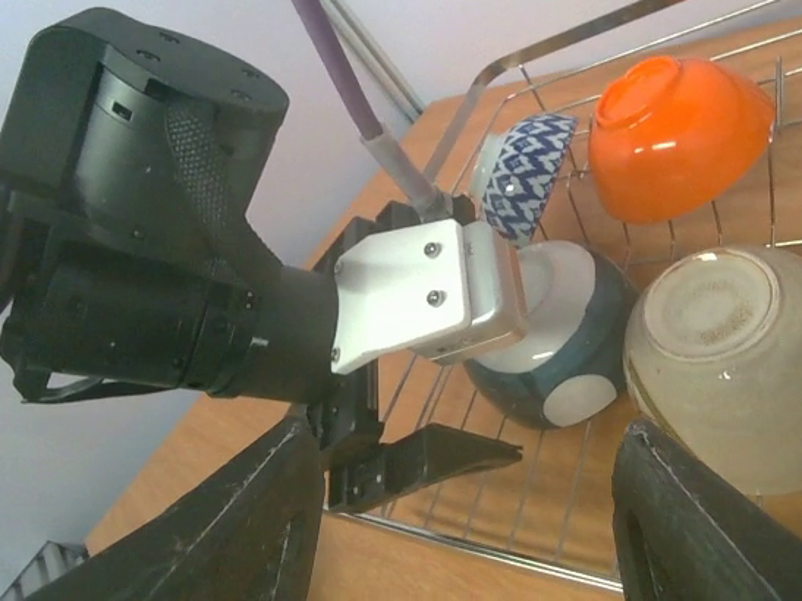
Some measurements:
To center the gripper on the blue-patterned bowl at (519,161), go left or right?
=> Right.
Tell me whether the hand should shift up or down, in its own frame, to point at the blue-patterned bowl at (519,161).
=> Down.
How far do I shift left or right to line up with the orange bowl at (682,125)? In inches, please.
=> Right 4.5 in.
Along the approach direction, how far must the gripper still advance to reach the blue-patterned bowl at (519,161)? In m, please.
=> 0.298 m.
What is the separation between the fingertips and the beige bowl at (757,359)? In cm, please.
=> 16.6 cm.
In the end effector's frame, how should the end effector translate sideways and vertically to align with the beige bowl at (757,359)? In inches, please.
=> Right 4.3 in, then down 2.5 in.
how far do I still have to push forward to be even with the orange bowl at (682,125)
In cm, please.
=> 23.4 cm.
